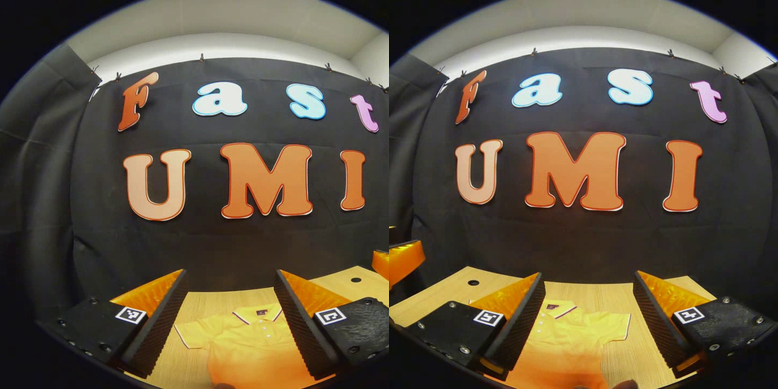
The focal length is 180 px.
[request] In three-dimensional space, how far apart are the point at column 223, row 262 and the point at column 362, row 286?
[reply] Approx. 22.9 inches
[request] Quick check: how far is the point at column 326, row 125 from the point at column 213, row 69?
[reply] Approx. 22.4 inches
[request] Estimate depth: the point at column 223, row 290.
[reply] Approx. 23.4 inches
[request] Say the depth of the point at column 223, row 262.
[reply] Approx. 22.3 inches
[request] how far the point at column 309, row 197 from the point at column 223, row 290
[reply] Approx. 21.2 inches
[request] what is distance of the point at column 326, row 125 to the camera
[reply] Approx. 19.4 inches
